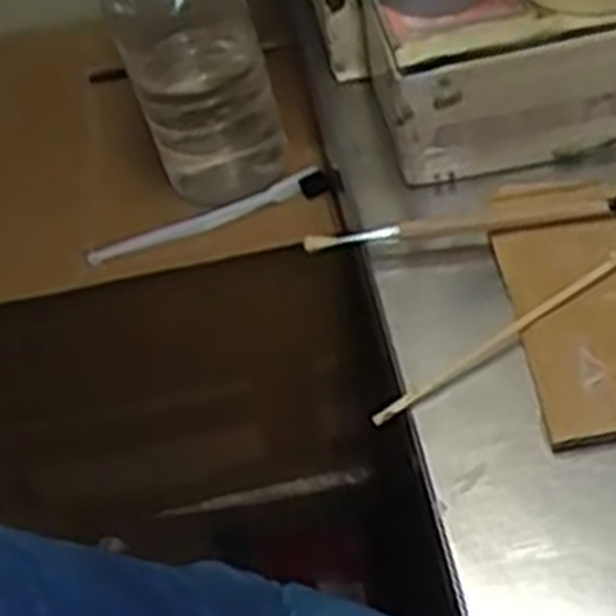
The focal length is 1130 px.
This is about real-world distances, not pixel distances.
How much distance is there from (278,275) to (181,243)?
72 mm

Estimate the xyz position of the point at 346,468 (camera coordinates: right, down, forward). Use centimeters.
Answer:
(3.4, 14.1, 98.9)

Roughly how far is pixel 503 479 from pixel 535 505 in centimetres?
2.1

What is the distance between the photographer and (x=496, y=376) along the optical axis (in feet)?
1.896

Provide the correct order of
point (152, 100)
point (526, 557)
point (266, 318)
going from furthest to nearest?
1. point (266, 318)
2. point (152, 100)
3. point (526, 557)

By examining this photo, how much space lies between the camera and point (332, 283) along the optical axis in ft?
2.675

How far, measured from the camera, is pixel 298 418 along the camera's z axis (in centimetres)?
94.7

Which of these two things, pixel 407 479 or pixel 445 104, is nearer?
pixel 445 104

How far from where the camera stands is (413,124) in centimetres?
64.8

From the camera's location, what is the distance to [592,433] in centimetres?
53.8

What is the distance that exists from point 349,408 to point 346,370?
0.051 m

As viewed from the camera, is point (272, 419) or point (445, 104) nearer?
point (445, 104)

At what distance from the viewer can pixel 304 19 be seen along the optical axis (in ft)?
2.861

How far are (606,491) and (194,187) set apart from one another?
0.444m

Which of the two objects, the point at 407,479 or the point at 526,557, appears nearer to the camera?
the point at 526,557

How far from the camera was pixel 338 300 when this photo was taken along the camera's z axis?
834mm

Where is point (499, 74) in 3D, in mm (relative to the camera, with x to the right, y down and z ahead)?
(108, -132, 639)

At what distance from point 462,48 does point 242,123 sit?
0.231m

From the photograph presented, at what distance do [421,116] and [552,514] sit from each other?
247 millimetres

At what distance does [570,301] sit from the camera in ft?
1.938

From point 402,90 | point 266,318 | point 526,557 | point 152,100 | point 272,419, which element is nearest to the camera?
point 526,557

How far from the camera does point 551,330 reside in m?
0.583

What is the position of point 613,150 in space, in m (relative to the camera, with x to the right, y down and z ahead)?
(0.186, -0.096, 0.683)
